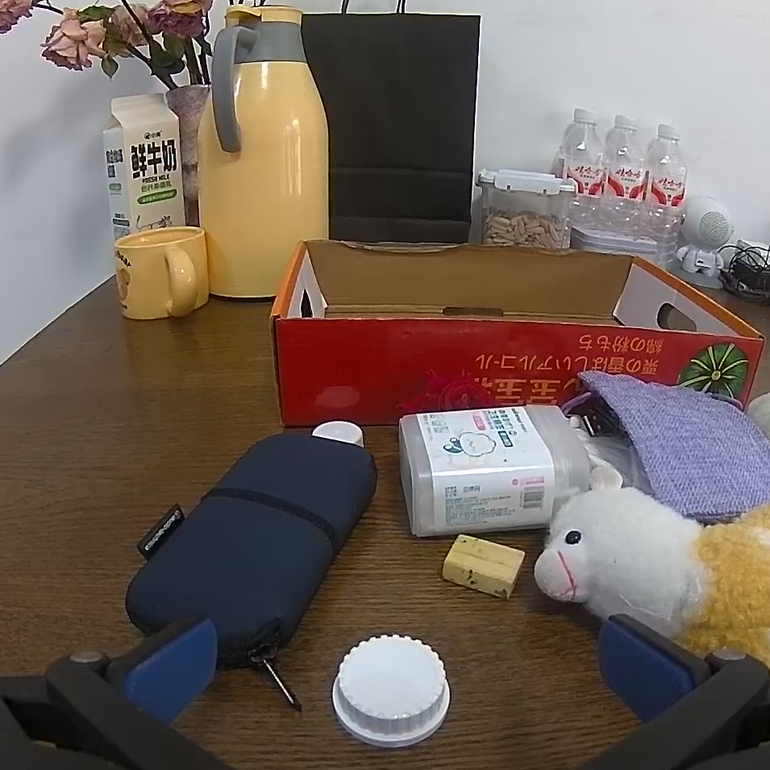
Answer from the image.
Is the width of the small yellow block seen at 484,567 under 1 cm?
[1] Yes
[2] No
Answer:
[2]
As seen in the frame, should the white ribbed cap seen at 391,689 be carried up or down to reach the small yellow block seen at 484,567?
[1] down
[2] up
Answer:
[2]
In the photo, is the small yellow block seen at 484,567 further right or further left than the navy zip pouch?
[1] left
[2] right
Answer:
[2]
